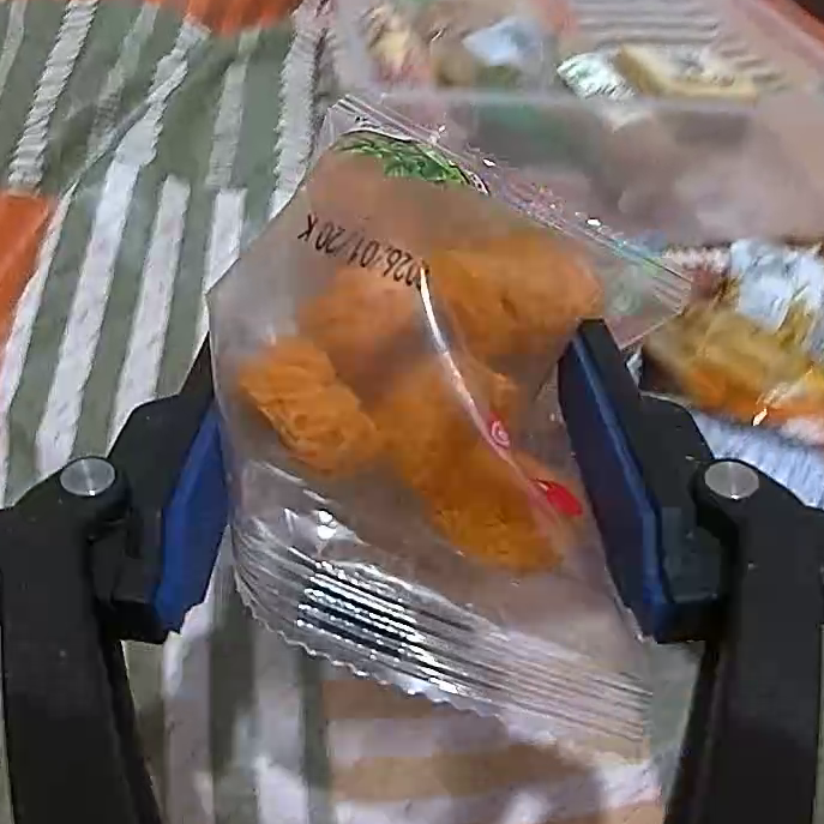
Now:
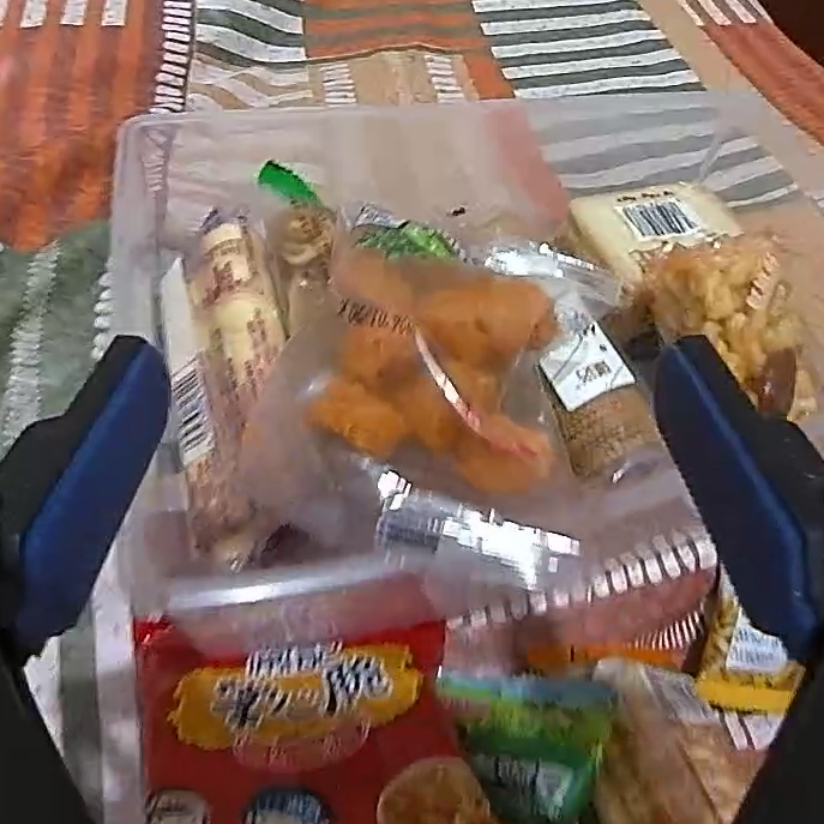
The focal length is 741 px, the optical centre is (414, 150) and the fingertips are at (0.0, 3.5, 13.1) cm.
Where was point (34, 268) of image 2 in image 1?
[241, 38]
